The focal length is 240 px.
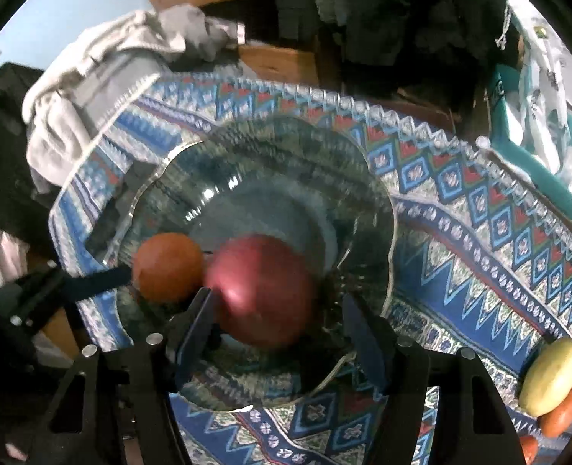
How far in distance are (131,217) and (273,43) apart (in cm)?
73.7

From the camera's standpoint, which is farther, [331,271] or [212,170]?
[212,170]

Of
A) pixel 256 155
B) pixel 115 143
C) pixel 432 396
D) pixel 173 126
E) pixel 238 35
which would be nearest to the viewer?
pixel 432 396

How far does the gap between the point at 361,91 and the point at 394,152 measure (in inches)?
20.41

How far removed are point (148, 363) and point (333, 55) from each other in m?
0.776

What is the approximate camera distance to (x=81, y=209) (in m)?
0.298

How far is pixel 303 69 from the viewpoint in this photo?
1.930 ft

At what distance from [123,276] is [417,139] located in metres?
0.287

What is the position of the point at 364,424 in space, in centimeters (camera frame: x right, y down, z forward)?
(5.8, 13.6, 12.0)

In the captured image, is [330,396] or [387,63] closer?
[330,396]

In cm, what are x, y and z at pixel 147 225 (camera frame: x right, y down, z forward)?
(-14.7, -0.7, 22.1)

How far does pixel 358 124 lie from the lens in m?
0.217

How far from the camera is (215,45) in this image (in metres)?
0.540

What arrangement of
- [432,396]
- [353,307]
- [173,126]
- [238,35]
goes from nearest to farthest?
[353,307] < [432,396] < [173,126] < [238,35]

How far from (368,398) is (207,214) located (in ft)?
0.717

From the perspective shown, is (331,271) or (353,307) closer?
(353,307)

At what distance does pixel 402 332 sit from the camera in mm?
138

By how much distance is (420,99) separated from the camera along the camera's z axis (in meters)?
0.520

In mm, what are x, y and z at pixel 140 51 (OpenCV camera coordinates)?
(-305, -386, 318)

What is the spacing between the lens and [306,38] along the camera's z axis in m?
0.380

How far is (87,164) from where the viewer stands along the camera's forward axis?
32.7cm

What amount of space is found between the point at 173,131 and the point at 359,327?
338 millimetres

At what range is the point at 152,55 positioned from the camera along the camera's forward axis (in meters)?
0.346
